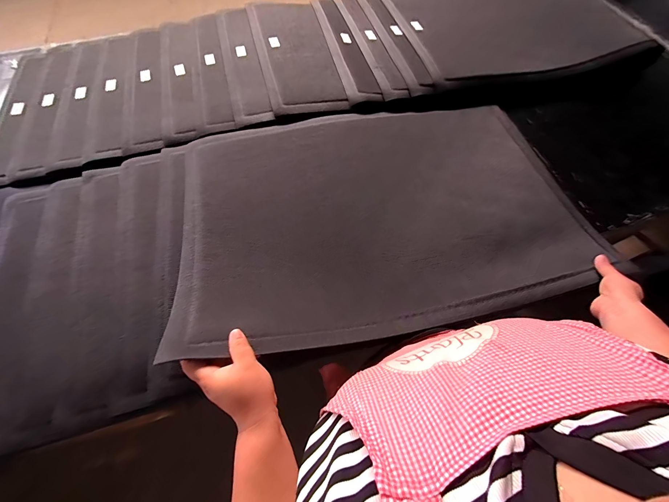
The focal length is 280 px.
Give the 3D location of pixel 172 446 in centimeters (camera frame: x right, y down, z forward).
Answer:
(-80.5, 96.9, 139.7)

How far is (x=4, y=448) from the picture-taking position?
455 millimetres

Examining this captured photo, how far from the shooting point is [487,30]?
107.0 centimetres

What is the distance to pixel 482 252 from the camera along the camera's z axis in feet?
1.899

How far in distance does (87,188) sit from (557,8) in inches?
63.64

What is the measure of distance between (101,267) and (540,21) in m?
1.650

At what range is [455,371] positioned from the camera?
26.4cm

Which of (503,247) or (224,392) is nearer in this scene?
(224,392)

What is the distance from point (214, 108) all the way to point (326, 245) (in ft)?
1.651

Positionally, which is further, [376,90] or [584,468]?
[376,90]

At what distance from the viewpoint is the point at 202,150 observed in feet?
2.213

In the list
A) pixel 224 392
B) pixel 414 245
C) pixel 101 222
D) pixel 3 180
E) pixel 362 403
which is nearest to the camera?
pixel 362 403

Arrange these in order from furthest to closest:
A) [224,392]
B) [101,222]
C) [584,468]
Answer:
[101,222] > [224,392] > [584,468]

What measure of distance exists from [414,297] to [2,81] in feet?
4.584

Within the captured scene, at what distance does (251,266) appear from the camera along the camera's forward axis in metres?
0.516

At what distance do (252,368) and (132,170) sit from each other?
0.612m

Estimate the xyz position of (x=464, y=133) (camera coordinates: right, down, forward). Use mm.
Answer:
(338, -306, 731)

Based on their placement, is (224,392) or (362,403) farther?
(224,392)

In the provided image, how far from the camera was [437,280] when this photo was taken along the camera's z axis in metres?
0.537

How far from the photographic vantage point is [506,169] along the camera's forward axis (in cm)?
70.2

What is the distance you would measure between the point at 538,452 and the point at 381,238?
43.2 cm

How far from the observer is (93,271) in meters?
0.578

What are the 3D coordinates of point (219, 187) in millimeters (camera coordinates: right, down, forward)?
(-256, -140, 626)
